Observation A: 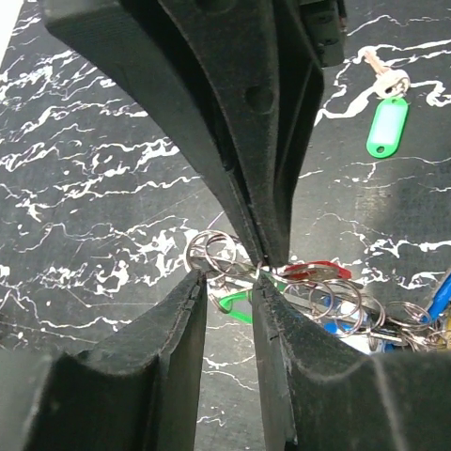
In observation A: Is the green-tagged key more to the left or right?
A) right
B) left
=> A) right
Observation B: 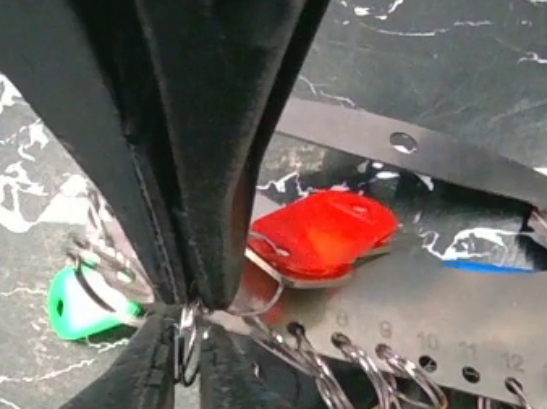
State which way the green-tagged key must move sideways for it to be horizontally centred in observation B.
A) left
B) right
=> B) right
